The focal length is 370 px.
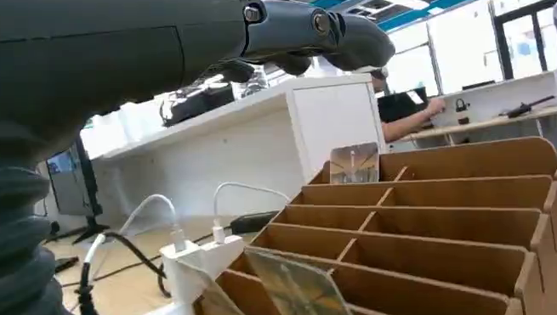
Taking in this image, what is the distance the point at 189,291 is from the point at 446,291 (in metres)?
0.222

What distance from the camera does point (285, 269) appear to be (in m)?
0.141

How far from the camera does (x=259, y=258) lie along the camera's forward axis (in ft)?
0.500

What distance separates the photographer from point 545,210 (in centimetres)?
16.0

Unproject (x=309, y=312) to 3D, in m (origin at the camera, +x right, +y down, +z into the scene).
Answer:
(0.013, 0.063, 0.148)

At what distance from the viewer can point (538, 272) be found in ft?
0.477

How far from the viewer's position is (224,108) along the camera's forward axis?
2.023 ft

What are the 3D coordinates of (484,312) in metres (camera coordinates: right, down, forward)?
(0.082, 0.062, 0.140)

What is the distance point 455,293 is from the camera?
0.487 feet

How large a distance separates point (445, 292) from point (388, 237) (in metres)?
0.052

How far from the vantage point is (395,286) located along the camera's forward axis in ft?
0.566

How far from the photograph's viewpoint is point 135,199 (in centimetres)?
131.4

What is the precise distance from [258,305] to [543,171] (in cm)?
19.1

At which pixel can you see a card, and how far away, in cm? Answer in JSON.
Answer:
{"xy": [308, 309], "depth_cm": 14.8}
